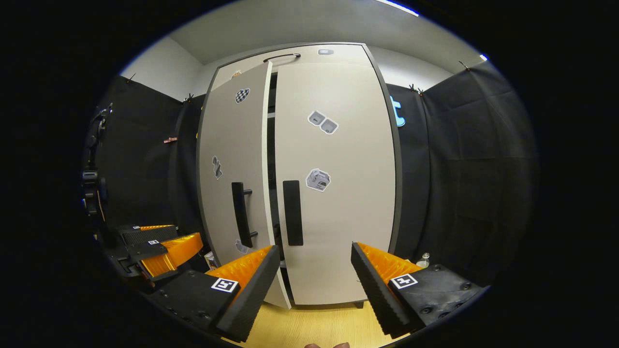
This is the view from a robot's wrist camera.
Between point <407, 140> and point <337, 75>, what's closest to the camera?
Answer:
point <337, 75>
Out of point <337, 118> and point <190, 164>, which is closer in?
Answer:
point <337, 118>
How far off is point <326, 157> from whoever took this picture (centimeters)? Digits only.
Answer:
31.2
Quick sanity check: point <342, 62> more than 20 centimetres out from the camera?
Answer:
Yes
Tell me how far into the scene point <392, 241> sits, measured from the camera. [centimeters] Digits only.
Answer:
30.8
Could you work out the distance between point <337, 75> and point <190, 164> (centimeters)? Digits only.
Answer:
97.3
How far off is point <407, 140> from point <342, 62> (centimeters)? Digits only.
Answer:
85.0
